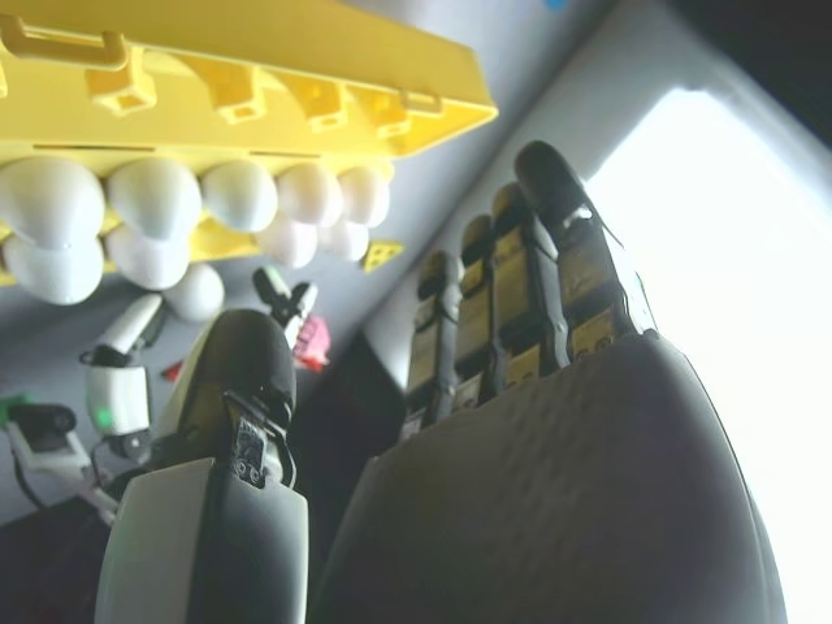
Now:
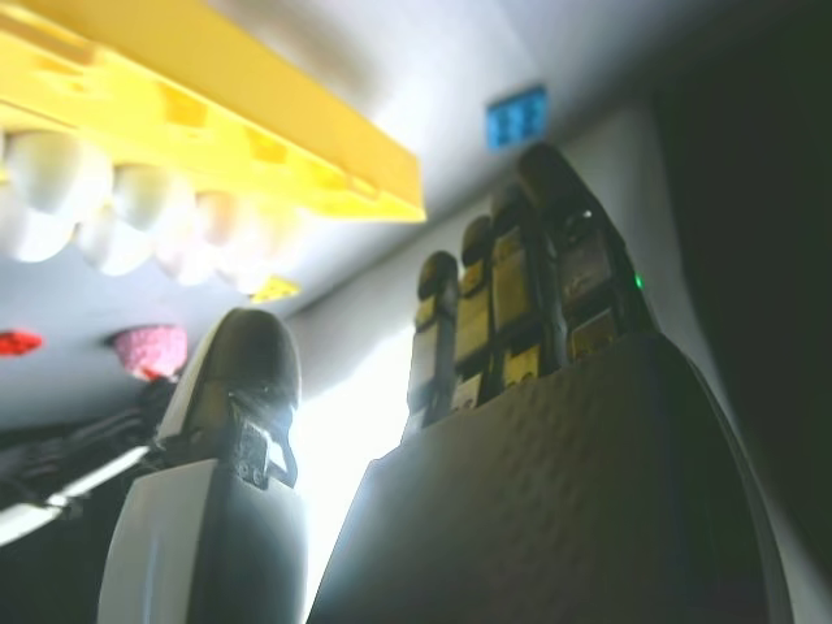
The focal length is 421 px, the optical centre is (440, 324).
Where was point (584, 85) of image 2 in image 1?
out of view
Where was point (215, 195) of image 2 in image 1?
[291, 172]
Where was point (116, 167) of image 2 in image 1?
[197, 175]
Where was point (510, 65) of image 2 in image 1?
out of view
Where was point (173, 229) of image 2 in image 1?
[267, 217]
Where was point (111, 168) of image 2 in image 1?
[193, 178]
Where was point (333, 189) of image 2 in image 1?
[395, 118]
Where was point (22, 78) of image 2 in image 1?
[87, 118]
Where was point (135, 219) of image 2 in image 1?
[234, 220]
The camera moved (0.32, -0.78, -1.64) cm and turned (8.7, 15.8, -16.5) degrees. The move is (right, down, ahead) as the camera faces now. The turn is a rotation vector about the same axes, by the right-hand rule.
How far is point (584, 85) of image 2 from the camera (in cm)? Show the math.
Same point in image 1: out of view, so can't triangulate
Estimated depth ≈ 30.6 cm
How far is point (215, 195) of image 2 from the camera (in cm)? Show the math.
Same point in image 1: (291, 172)
Lens distortion: small
With the camera's turn undone = (291, 172) rotated by (-8.7, -15.8, 16.5) degrees = (204, 170)
Parallax in y = 170 - 195 = -25 px
Pixels from centre = 170 - 324 = -154 px
Depth = (focal length * move down - pixels from centre * move ahead) / parallax = (421 * (-0.78) - (-154) * (-1.64)) / (-25) = (-328.38 - 252.56) / (-25) = -580.94 / (-25) = 23.2 cm
